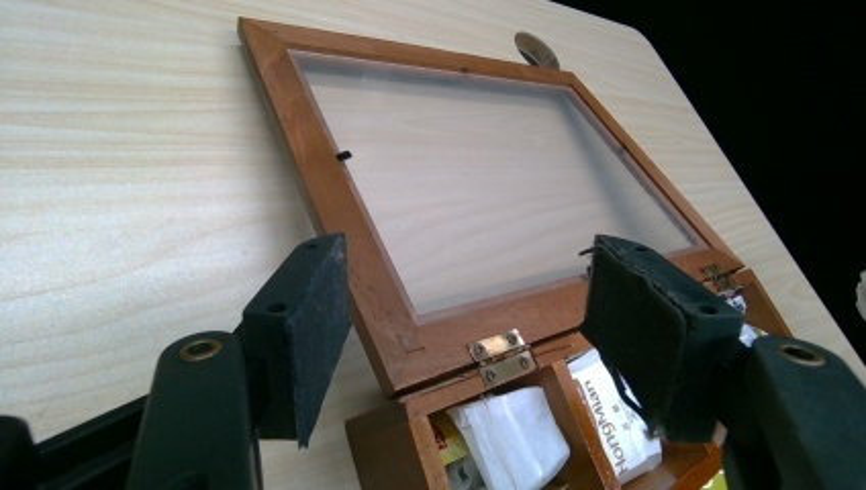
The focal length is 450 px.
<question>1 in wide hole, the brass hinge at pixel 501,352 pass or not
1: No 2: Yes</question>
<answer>2: Yes</answer>
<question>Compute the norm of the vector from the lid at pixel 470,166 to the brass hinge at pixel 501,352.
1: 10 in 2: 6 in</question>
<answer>2: 6 in</answer>
